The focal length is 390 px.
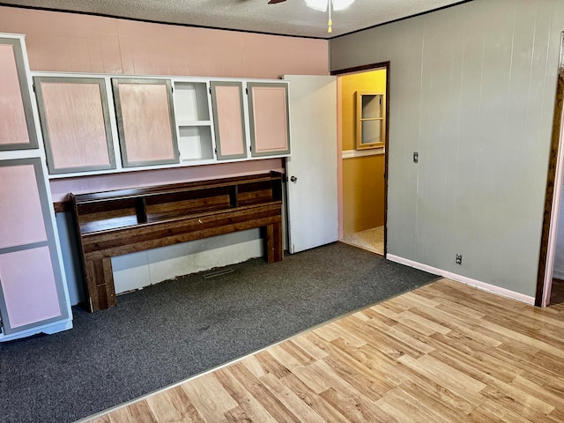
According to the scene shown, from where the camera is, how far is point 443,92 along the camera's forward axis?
11.1ft

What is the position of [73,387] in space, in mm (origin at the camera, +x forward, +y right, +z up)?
(2299, -1244, -1050)

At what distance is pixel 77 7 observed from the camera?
295cm

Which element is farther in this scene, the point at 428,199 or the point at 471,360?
the point at 428,199

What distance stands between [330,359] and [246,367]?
0.54 meters

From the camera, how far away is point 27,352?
269 cm

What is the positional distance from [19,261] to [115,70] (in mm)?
1699

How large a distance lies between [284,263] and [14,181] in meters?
2.54

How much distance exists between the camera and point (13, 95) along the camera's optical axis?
2.50m

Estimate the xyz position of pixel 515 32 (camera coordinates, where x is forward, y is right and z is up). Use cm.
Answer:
(287, 174, 134)

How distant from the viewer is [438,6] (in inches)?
127

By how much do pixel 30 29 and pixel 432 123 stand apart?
338 centimetres

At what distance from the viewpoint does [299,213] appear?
439 cm

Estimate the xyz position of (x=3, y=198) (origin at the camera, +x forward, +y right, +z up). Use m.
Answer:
(2.57, -1.86, 0.09)

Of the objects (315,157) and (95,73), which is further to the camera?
(315,157)

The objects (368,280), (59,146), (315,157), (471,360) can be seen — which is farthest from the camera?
(315,157)

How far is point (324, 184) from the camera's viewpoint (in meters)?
4.55

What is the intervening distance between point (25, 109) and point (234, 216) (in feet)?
6.23

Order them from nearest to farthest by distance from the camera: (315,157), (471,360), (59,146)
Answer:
(471,360), (59,146), (315,157)

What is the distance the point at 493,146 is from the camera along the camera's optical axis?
3115mm

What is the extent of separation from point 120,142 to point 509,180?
315 cm

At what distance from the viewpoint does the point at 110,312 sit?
322 cm
